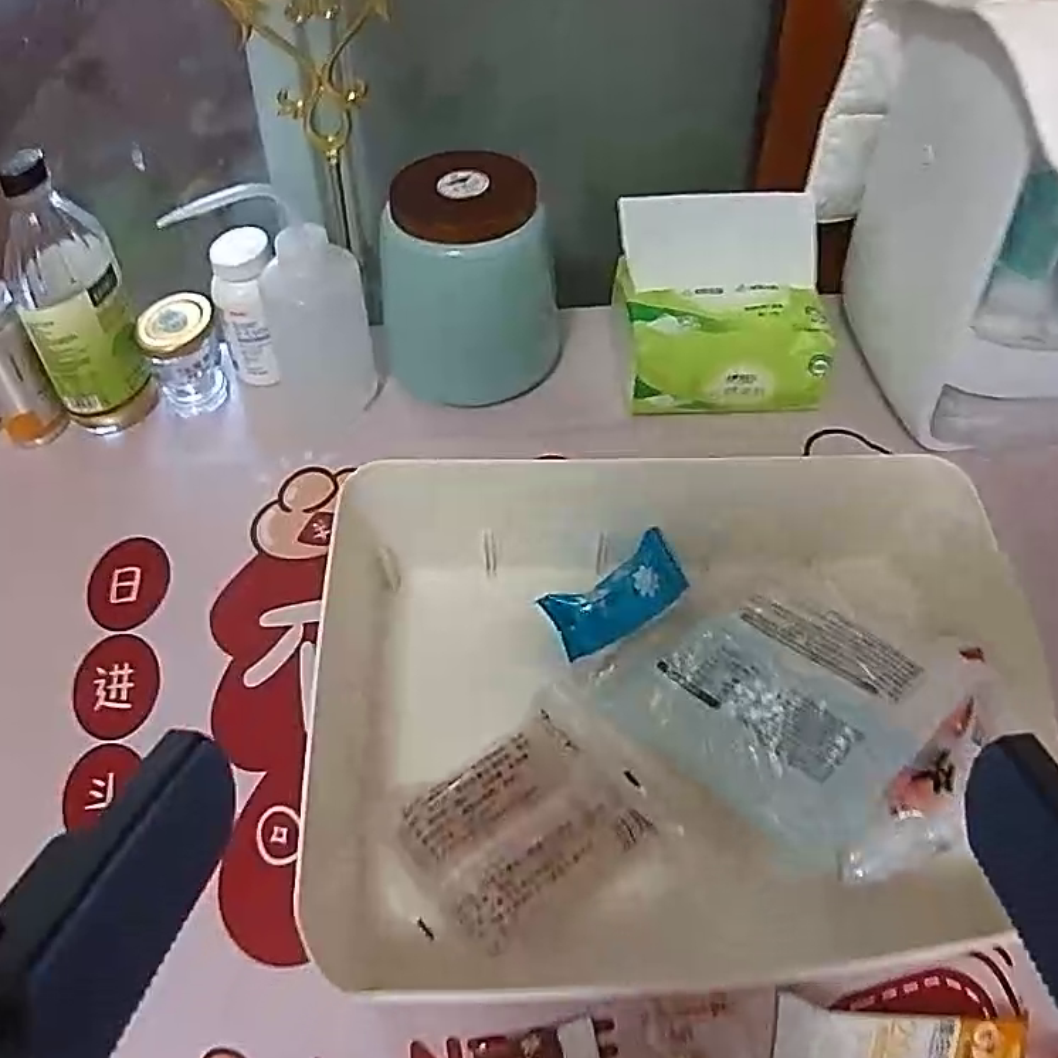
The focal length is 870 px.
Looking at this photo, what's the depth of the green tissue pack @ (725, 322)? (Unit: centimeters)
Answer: 51.9 centimeters
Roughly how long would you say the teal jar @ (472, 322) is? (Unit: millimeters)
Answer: 159 millimeters
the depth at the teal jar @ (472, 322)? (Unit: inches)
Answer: 19.7 inches
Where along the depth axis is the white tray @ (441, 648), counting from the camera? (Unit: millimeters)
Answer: 446 millimeters
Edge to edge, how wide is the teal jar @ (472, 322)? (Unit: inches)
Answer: 4.0 inches
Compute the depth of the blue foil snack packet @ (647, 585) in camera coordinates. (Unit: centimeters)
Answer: 43.7 centimeters
